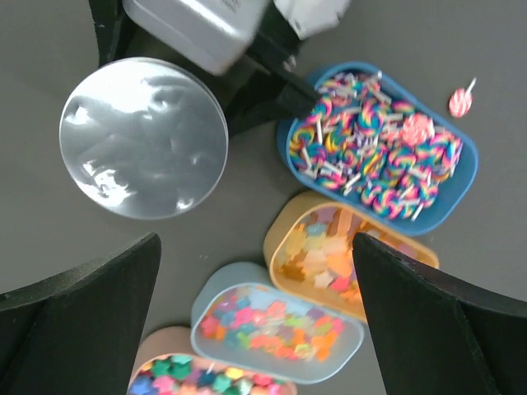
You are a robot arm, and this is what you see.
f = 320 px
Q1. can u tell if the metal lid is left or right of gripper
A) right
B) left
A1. B

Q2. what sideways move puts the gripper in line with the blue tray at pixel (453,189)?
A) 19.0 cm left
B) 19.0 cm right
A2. B

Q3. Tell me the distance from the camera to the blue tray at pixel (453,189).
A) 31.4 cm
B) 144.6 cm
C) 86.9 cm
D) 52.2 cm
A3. A

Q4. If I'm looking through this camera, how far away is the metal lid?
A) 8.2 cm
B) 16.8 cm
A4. B

